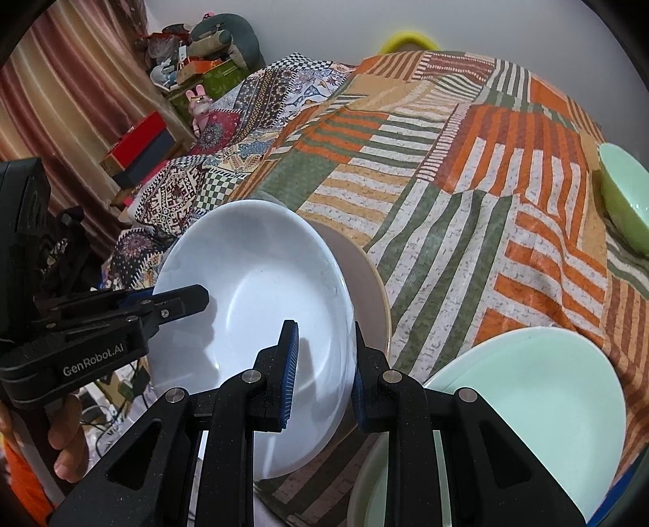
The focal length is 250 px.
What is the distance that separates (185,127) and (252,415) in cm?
176.9

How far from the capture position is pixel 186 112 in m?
1.176

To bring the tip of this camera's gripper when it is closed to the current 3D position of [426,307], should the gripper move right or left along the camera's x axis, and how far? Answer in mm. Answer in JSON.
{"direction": "right", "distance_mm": 68}

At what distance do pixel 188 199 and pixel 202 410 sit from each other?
623 millimetres

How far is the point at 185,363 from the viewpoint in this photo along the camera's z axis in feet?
0.488

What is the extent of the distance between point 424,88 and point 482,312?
16.11 inches

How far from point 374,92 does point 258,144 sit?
1.093 feet

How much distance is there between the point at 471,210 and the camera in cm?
16.5

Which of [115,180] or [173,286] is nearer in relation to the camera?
[173,286]

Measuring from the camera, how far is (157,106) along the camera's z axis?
1070 mm

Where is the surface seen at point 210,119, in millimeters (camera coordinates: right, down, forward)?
(-371, -521, 701)

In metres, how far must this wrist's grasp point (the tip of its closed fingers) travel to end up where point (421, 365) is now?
0.062

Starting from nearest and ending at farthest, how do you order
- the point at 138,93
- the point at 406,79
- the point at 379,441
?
the point at 379,441
the point at 406,79
the point at 138,93

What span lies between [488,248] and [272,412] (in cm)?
15.6

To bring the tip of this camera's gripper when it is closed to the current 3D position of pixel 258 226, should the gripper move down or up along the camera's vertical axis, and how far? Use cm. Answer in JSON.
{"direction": "up", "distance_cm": 6.1}

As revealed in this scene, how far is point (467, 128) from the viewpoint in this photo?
22.2 cm

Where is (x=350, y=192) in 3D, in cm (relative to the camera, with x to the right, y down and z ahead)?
(3.1, -7.2, 22.7)

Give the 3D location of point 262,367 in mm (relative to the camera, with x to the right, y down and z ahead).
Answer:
(-20, 36, 86)

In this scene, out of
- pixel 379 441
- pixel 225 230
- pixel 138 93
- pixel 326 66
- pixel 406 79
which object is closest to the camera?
pixel 379 441

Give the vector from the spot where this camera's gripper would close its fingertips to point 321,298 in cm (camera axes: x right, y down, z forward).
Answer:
(0.1, -2.1, 0.5)

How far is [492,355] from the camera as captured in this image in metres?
0.105

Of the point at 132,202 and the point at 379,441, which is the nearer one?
the point at 379,441

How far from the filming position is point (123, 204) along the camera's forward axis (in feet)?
2.303

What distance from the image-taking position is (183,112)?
118.5 centimetres

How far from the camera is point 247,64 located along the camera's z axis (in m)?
1.068

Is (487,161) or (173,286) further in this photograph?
(487,161)

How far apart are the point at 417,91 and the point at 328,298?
0.410 metres
